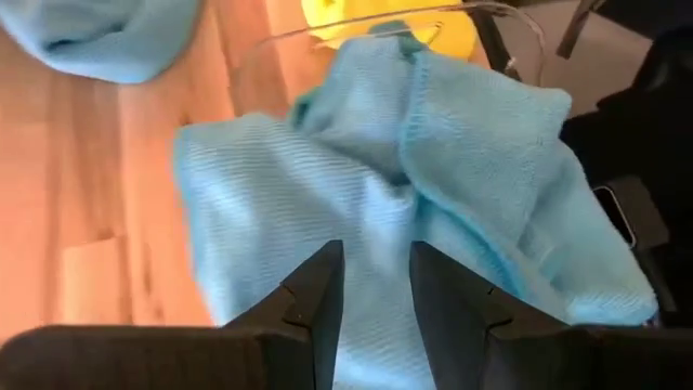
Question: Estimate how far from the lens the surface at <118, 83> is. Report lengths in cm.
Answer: Its depth is about 27.7 centimeters.

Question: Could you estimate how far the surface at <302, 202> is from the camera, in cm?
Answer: Looks like 12.6 centimeters.

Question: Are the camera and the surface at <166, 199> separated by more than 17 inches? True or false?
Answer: false

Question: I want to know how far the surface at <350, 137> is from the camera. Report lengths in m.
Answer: Roughly 0.135 meters.

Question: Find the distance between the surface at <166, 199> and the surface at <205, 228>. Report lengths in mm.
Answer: 153 millimeters or so.

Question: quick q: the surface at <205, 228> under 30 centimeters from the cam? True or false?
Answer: true

